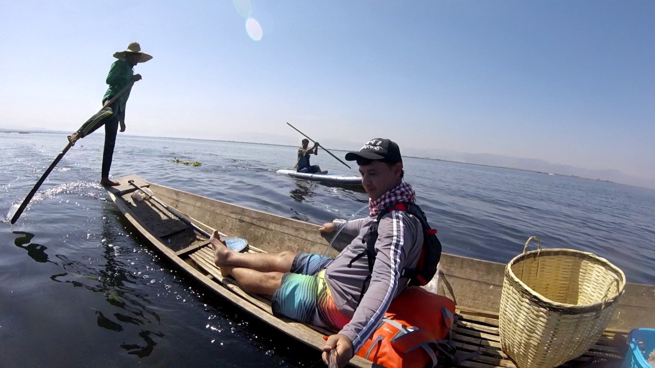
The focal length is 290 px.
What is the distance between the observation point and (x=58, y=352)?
3.11m

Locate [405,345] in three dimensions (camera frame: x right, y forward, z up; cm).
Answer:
(62, 229, -129)

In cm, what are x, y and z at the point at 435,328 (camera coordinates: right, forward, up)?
(98, 260, -131)

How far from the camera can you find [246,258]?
385 centimetres

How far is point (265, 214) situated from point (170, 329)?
2.41 meters

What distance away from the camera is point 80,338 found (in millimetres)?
3350

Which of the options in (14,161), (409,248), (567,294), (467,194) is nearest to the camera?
(409,248)

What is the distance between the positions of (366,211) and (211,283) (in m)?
9.08

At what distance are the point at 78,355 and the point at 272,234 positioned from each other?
2.94 metres

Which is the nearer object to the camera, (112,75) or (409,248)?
(409,248)

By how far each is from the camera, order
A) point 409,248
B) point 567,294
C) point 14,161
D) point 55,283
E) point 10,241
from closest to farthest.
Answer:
point 409,248 < point 567,294 < point 55,283 < point 10,241 < point 14,161

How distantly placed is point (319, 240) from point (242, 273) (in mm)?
1438

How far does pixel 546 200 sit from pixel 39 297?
30.2m

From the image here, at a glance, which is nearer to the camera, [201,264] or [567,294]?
[567,294]

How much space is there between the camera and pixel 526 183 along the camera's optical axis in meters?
46.4

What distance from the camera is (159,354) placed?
3.21 m

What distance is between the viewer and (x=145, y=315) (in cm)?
382

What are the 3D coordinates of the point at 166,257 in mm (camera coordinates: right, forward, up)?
(-2747, 4902, -1251)

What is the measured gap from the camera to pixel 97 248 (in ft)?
18.5

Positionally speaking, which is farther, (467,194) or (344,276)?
(467,194)

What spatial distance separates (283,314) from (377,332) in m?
1.05

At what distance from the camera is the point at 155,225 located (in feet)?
20.1

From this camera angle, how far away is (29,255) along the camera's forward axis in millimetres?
5152
